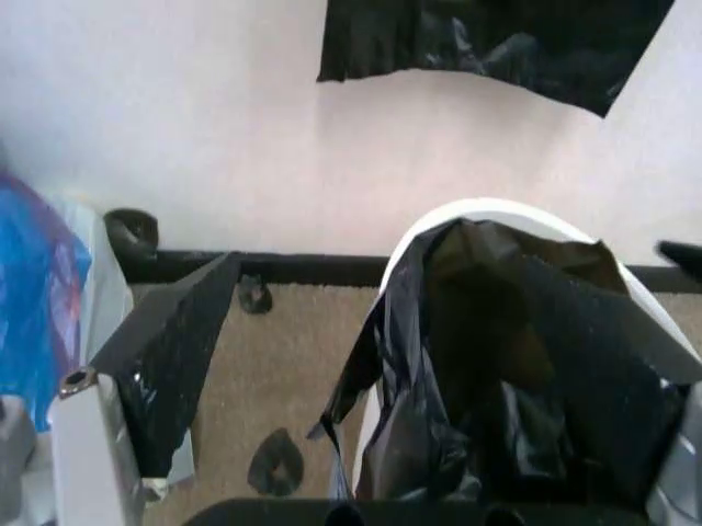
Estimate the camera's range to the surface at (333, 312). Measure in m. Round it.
0.56 meters.
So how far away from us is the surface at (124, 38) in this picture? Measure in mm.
About 339 millimeters.
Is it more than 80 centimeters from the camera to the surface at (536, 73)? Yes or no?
no
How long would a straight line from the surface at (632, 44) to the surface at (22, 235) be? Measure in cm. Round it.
~57 centimeters
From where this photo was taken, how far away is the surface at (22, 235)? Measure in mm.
The camera is 300 millimeters from the surface at (22, 235).
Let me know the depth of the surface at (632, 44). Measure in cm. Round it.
It's roughly 34 centimeters from the lens.
